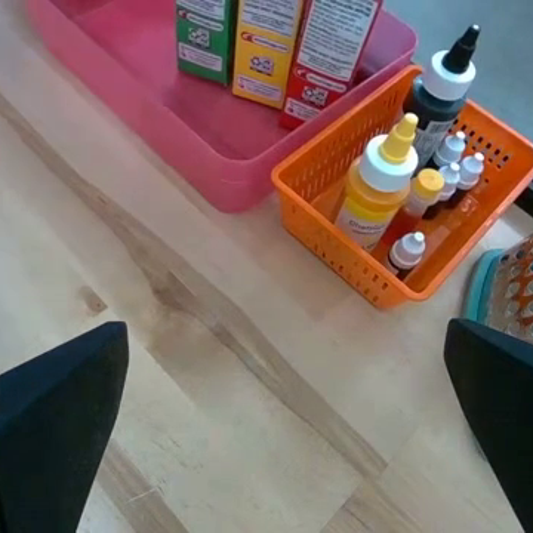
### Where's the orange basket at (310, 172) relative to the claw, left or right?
right

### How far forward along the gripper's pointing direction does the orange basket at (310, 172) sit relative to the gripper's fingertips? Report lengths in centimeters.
21.4

